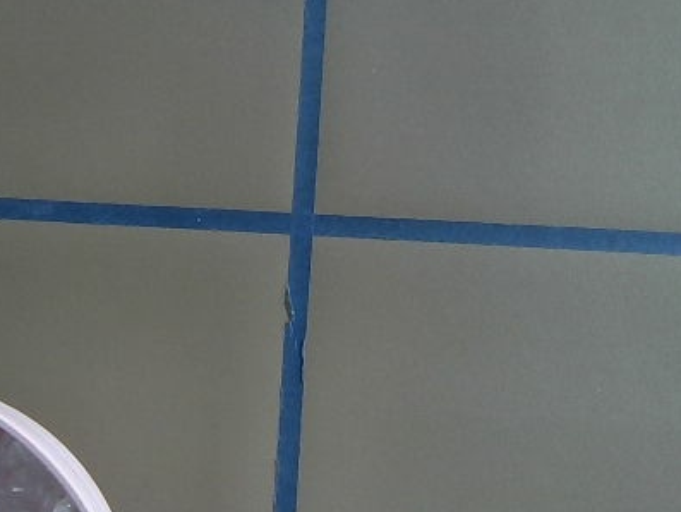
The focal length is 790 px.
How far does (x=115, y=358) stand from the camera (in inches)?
14.07

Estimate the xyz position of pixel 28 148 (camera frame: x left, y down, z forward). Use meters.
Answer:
(0.146, -0.050, 0.359)

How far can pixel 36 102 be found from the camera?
36.0 cm

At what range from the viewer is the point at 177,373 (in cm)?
35.9

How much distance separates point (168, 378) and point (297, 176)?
0.361 feet

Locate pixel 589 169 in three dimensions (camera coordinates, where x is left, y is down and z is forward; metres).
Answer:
(-0.111, -0.039, 0.369)

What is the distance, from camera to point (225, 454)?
1.175 feet

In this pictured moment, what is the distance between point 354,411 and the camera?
361 millimetres

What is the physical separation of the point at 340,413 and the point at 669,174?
18.3cm

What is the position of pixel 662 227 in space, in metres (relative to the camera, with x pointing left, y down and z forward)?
(-0.143, -0.013, 0.370)

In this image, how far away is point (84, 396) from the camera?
35.6 cm

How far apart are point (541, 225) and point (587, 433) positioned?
0.309 feet

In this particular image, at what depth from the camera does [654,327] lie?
14.50 inches

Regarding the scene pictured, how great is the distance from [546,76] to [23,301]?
0.261m

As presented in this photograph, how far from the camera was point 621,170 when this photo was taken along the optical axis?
0.370 m

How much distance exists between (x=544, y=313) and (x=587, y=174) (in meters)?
0.066

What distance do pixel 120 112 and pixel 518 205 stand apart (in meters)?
0.188

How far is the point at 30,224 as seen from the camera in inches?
14.09
